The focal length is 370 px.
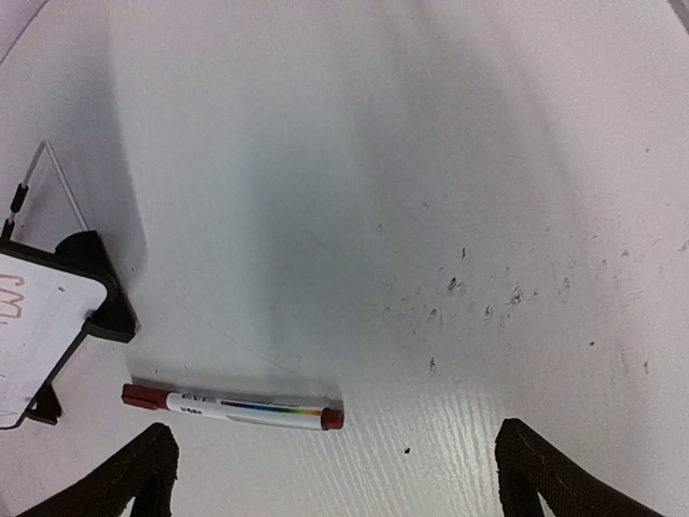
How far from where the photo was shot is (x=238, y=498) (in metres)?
0.182

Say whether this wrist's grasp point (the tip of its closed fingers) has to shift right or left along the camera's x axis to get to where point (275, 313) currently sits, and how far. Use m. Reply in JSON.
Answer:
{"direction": "left", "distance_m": 0.031}

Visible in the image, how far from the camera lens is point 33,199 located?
0.246 metres

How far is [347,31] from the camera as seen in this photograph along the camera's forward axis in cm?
15.2

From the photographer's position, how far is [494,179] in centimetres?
13.5

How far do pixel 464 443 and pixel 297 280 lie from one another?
0.339 ft

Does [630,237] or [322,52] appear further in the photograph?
[322,52]

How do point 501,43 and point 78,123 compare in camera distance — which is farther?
point 78,123

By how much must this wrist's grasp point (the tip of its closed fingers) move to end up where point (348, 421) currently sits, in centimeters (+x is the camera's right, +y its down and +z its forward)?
(0.3, 2.2, 6.4)

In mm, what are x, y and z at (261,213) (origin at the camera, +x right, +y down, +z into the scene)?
(-35, -22, 168)

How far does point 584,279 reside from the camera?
0.124 metres

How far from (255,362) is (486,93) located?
0.160 m

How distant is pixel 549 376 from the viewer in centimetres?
12.9

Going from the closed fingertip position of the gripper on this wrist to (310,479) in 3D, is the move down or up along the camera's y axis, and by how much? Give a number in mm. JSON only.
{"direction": "down", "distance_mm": 60}

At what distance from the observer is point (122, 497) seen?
6.3cm

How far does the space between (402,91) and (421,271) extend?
77 mm

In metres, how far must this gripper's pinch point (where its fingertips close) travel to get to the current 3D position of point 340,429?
0.070

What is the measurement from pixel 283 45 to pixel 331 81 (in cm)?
3.6

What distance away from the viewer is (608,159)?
11.8cm

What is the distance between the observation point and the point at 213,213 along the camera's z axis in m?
0.177

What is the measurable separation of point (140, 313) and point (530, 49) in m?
0.244

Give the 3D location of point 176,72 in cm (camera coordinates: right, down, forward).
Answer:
(-9.5, -11.1, 18.6)

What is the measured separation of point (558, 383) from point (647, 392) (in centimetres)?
4.6

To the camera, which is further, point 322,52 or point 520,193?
point 322,52

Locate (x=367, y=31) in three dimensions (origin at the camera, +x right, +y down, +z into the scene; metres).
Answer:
(0.014, -0.105, 0.149)

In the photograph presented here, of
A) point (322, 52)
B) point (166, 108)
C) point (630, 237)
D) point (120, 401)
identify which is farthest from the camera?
point (120, 401)

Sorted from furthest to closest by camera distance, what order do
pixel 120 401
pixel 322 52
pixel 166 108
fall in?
pixel 120 401
pixel 166 108
pixel 322 52
